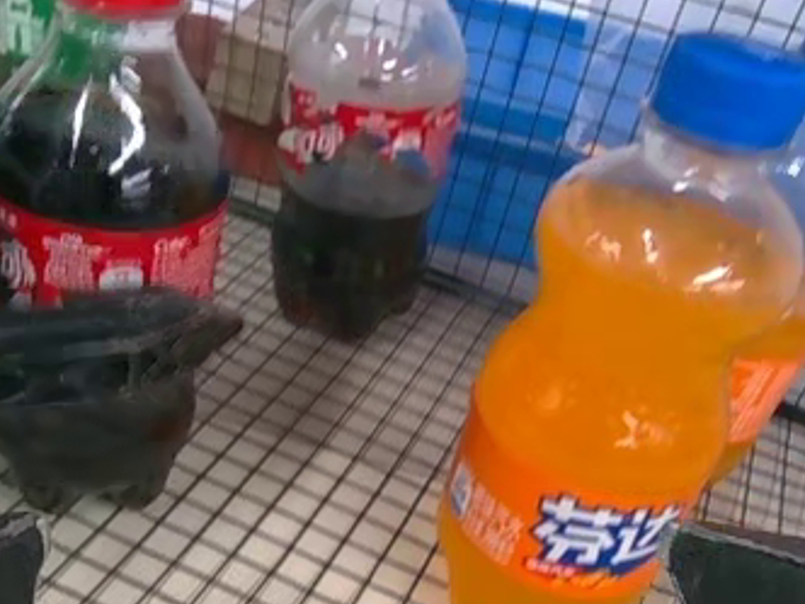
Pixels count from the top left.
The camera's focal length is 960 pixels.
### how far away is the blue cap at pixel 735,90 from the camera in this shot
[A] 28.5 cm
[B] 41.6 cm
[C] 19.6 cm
[C]

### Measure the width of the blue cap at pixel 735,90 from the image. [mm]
22 mm.

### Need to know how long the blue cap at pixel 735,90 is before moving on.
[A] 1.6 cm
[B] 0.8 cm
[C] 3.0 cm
[C]

